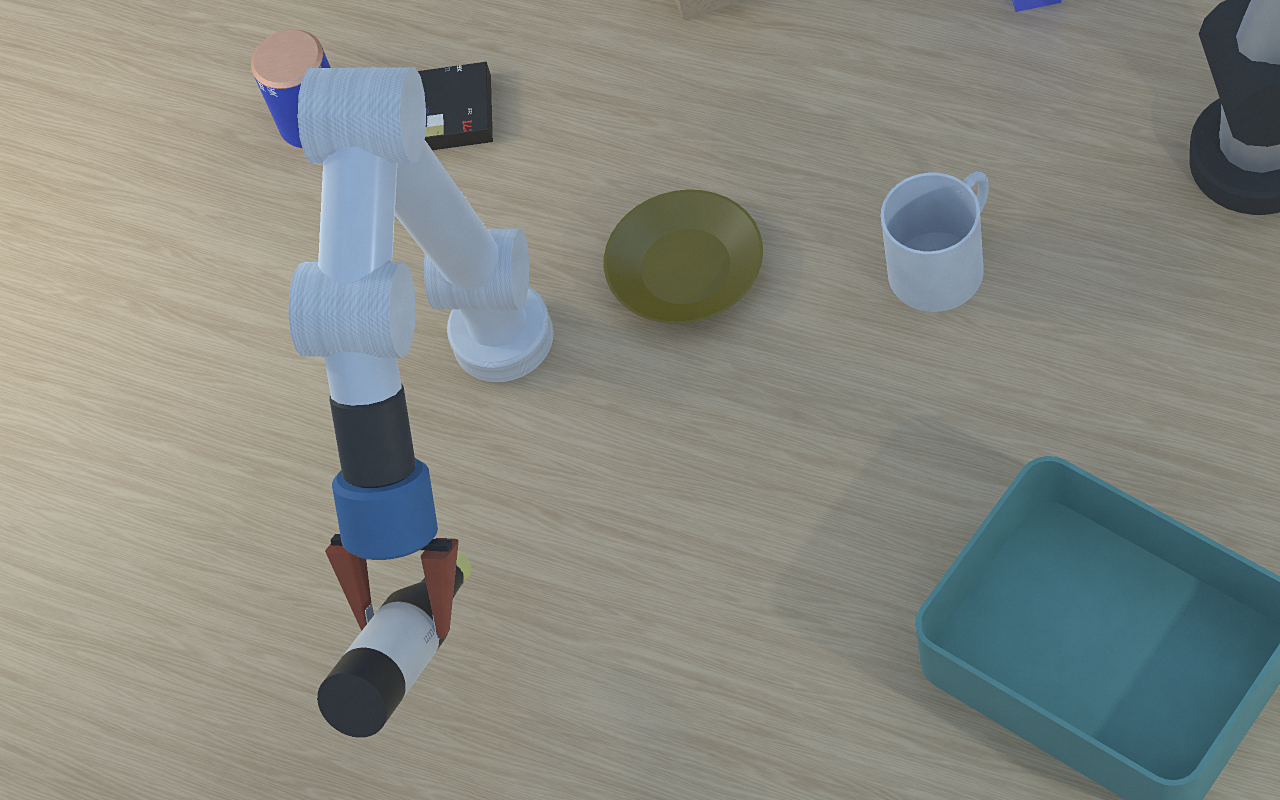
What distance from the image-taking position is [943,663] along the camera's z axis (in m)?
2.133

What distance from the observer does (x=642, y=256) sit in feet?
8.068

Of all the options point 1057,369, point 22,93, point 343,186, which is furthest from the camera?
point 22,93

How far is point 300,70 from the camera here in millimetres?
2506

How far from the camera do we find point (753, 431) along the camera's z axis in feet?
7.697

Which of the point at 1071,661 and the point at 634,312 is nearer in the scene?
the point at 1071,661

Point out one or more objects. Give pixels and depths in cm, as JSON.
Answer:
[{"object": "mug", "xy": [934, 239], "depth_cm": 241.9}, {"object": "plate", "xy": [683, 256], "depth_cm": 245.3}]

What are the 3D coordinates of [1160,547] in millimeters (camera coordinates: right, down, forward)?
(452, 128, 2198)

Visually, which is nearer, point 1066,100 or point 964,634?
point 964,634

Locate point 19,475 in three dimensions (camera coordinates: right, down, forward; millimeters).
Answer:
(-600, 73, 2445)

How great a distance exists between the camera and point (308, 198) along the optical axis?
2.563 m

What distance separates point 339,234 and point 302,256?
579 mm

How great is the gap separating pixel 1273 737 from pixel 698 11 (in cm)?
95.8

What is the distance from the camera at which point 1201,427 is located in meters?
2.278

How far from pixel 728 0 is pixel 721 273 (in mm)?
333

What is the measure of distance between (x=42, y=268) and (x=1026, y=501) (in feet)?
3.378

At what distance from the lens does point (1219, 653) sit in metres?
2.162

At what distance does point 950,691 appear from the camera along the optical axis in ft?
7.139
